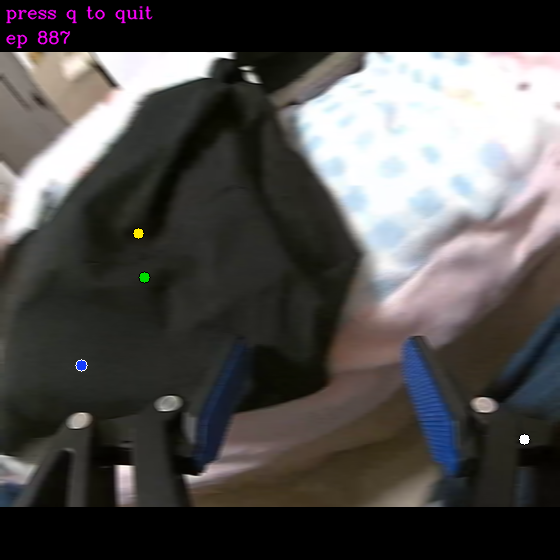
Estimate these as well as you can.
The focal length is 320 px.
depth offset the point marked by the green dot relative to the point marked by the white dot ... 4.5 inches.
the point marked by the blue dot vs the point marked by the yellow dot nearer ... The point marked by the blue dot.
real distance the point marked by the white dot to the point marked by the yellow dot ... 8.3 inches.
